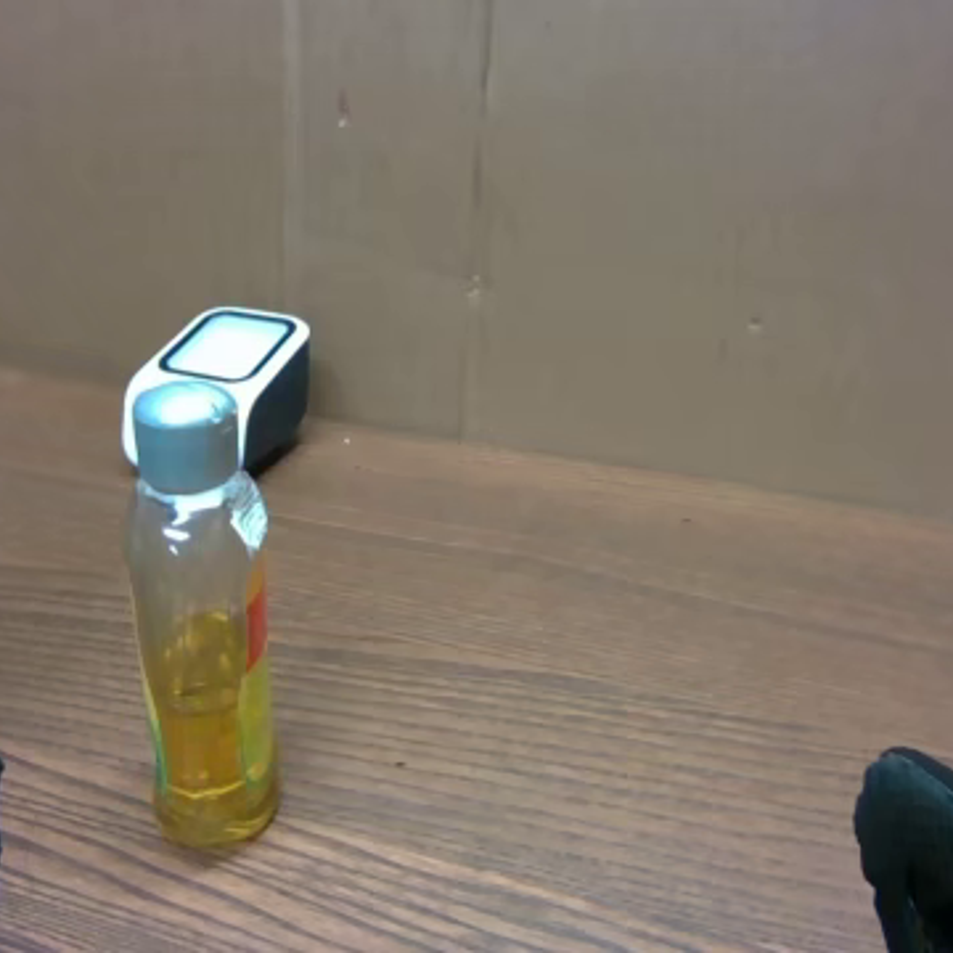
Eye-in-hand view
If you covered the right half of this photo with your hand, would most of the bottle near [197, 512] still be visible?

Yes.

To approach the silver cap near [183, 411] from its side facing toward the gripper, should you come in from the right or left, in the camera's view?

Right.

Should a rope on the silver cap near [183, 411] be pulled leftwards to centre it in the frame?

No.

